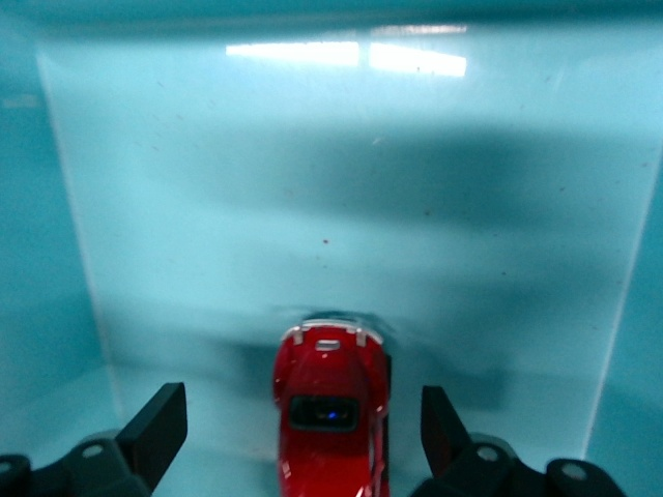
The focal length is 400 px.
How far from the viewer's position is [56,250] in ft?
0.53

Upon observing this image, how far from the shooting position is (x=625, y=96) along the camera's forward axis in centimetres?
12.3

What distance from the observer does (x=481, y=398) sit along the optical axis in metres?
0.17

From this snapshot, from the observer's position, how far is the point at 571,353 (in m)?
0.15

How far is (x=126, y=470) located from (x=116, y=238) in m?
0.10

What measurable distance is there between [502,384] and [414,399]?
36mm

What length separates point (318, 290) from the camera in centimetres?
16.0

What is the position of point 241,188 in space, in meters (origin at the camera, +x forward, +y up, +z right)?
(0.152, 0.023, -0.035)

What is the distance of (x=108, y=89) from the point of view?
0.481 ft

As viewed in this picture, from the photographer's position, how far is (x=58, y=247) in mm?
162

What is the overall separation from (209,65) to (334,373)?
4.56 inches

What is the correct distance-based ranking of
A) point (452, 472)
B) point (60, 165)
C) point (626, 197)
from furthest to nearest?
point (60, 165), point (626, 197), point (452, 472)

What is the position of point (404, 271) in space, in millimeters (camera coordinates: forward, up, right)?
(152, -8, 27)

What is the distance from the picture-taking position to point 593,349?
0.493 ft

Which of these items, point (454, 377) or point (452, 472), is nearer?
point (452, 472)

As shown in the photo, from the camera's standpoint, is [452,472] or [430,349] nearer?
[452,472]

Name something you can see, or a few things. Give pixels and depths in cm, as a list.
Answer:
- blue box (363, 207): 14.7 cm
- red beetle toy (329, 414): 13.7 cm

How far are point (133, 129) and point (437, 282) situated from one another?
12.9 cm
